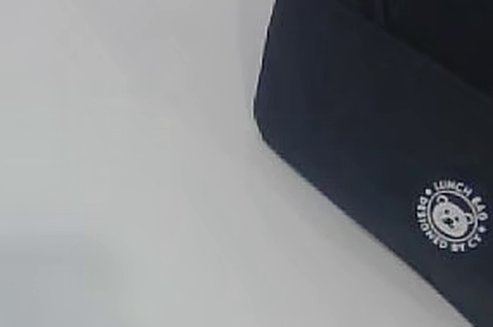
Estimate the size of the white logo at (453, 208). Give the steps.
Actual span: about 3.2 cm
Edge pixels: (453, 181), (453, 252)
Apparent span = 252 - 181 = 71 px
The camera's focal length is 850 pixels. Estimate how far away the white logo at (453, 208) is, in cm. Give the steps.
Depth = focal length * actual span / apparent span = 850 * 3.2 / 71 = 38.3 cm
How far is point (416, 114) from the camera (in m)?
0.360
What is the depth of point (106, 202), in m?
0.443
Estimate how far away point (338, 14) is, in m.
0.376
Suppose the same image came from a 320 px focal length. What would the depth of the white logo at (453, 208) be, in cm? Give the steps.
Depth = focal length * actual span / apparent span = 320 * 3.2 / 71 = 14.4 cm
